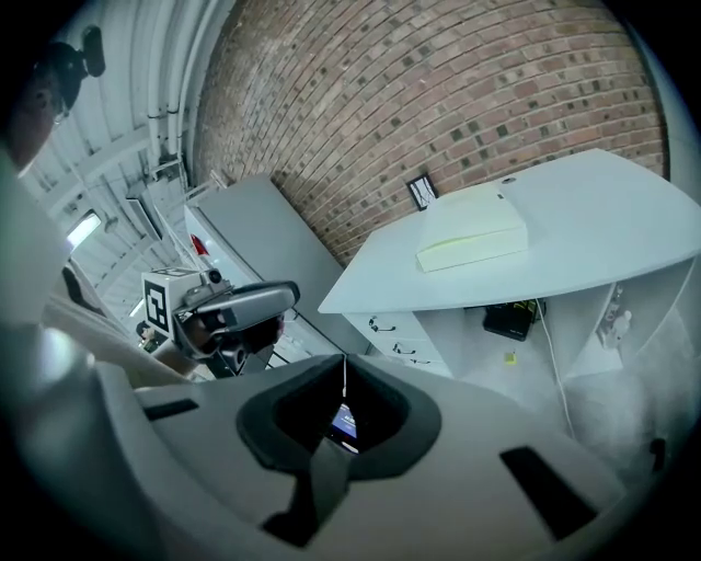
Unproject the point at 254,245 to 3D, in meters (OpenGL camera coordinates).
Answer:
(-0.517, 0.163, -0.838)

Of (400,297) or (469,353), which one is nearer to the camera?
(400,297)

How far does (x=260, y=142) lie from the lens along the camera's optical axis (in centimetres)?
85.6

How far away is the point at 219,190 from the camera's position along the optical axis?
123.3 centimetres

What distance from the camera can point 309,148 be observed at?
779 millimetres

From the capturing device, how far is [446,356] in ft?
1.947

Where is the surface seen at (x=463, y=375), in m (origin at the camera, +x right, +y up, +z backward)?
(0.610, -0.528, -0.695)

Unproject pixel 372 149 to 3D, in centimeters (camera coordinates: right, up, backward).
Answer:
(11.5, 59.1, -66.5)

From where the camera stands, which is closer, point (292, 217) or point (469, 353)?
point (469, 353)

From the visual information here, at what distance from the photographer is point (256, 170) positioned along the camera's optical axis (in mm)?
1034

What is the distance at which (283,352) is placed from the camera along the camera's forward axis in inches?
63.94

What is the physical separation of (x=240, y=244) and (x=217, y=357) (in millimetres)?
799

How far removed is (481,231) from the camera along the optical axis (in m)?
0.271

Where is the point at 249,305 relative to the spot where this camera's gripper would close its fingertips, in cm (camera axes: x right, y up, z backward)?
(-8.9, 2.4, -3.8)

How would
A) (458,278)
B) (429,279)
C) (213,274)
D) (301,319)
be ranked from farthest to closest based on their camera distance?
(301,319) > (429,279) > (458,278) > (213,274)

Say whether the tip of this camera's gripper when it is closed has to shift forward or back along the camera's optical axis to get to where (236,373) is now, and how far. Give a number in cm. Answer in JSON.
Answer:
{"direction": "forward", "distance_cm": 5.6}

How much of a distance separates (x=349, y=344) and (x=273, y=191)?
1.193m

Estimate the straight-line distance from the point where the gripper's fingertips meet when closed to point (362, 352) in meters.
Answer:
1.235

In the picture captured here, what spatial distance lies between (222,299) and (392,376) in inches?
6.93

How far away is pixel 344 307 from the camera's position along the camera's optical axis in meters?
0.537

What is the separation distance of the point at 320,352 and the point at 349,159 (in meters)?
1.306

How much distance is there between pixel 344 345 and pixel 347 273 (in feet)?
2.055

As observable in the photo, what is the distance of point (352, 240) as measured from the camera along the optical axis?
1.122 m

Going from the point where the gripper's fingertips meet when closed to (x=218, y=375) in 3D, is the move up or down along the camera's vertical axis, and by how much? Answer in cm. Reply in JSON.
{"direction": "down", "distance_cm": 7.5}

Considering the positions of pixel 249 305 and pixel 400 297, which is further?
pixel 400 297

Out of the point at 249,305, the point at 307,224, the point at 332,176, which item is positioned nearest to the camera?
the point at 249,305

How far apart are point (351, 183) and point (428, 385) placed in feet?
3.132
